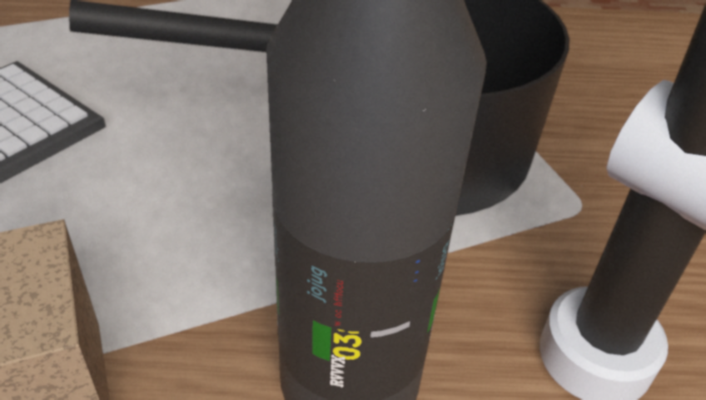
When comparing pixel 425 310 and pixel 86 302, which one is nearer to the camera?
pixel 425 310

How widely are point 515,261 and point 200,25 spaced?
11.21 inches

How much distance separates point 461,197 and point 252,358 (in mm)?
200

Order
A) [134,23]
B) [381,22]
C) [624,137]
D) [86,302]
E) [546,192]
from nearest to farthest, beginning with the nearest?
1. [381,22]
2. [624,137]
3. [86,302]
4. [134,23]
5. [546,192]

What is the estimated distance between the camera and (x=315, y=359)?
0.361 m

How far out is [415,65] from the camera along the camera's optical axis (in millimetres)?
246

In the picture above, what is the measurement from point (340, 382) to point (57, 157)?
1.121 feet

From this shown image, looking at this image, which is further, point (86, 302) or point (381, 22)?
point (86, 302)

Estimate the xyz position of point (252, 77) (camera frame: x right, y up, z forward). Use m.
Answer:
(-0.097, 0.119, 0.675)

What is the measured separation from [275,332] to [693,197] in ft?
0.869

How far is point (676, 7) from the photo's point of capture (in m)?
2.418

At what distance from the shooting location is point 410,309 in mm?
334

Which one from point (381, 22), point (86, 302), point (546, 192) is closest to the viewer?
point (381, 22)

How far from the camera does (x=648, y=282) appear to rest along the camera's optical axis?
373 mm

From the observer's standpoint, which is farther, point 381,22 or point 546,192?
point 546,192

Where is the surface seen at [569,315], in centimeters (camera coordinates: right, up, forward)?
(13.6, -7.2, 43.8)

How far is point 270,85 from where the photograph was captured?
0.275 m

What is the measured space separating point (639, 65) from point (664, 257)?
1.405 ft

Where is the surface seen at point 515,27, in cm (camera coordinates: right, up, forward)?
(14.1, 14.9, 60.3)

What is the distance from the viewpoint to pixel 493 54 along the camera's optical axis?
63.5 cm

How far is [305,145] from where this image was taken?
268 millimetres

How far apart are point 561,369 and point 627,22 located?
50.8 cm

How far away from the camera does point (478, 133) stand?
1.608ft
